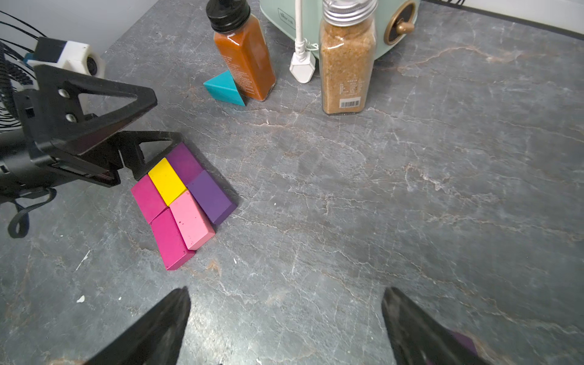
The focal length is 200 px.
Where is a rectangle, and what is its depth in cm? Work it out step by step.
Position in the image: (195, 228)
Endpoints: (178, 197), (203, 244)
Size in the image = √((203 − 178)² + (244 − 197)²) = 53 px
Physical size ≈ 6.2 cm
Distance = focal length × physical size / size in the image = 200 × 6.2 / 53 = 23.4 cm
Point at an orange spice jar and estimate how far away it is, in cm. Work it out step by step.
Position in the image: (240, 41)
Endpoints: (221, 55), (265, 41)
Size in the image = √((265 − 221)² + (55 − 41)²) = 46 px
Physical size ≈ 5.1 cm
Distance = focal length × physical size / size in the image = 200 × 5.1 / 46 = 22.2 cm
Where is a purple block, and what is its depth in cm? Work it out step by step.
Position in the image: (217, 206)
Endpoints: (200, 206), (221, 189)
Size in the image = √((221 − 200)² + (206 − 189)²) = 27 px
Physical size ≈ 3.0 cm
Distance = focal length × physical size / size in the image = 200 × 3.0 / 27 = 22.2 cm
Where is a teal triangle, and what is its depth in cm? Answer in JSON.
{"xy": [222, 88], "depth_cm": 27.2}
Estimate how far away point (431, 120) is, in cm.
22.8
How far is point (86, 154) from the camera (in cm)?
18.8
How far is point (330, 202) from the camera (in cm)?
22.1
